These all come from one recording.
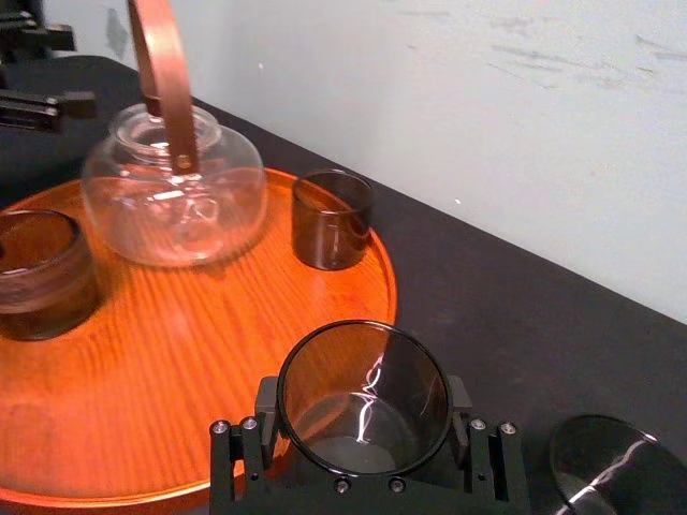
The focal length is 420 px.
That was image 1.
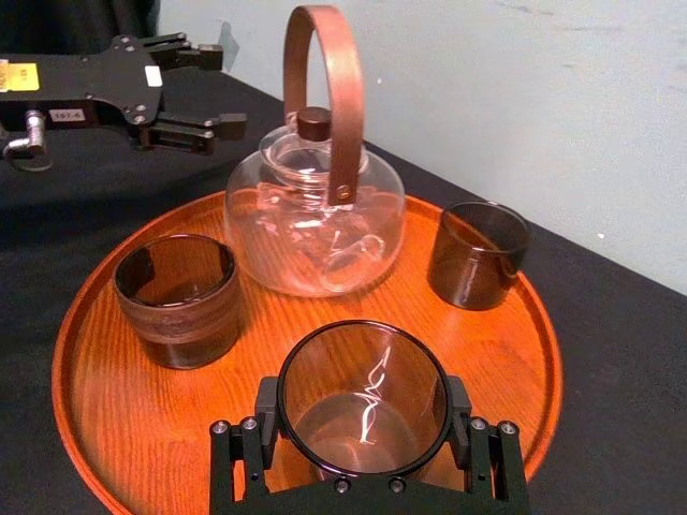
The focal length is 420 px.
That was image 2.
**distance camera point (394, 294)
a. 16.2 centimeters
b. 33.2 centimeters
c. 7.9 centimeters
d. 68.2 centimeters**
b

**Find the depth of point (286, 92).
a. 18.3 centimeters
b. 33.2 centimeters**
b

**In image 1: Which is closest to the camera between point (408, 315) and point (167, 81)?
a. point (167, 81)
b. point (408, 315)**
a

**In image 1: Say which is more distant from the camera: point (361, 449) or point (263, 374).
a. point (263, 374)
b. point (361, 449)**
a

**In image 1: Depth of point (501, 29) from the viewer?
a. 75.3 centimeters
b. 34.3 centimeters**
b

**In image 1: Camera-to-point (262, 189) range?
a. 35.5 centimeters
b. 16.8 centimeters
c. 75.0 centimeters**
a

